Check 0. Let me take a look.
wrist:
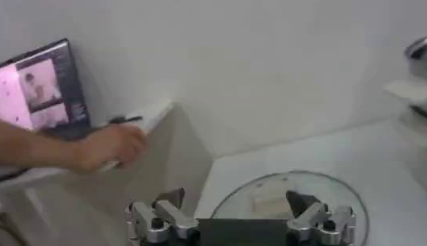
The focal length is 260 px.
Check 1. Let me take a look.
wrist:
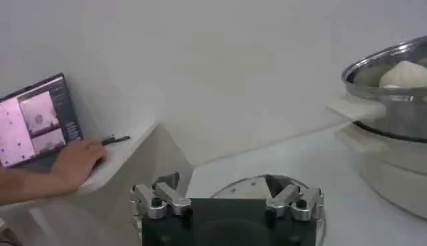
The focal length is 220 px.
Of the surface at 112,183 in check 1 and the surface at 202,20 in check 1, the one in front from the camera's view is the surface at 202,20 in check 1.
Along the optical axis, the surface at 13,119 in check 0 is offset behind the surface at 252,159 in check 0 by 118 mm.
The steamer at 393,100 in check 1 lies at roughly 288 mm from the camera.
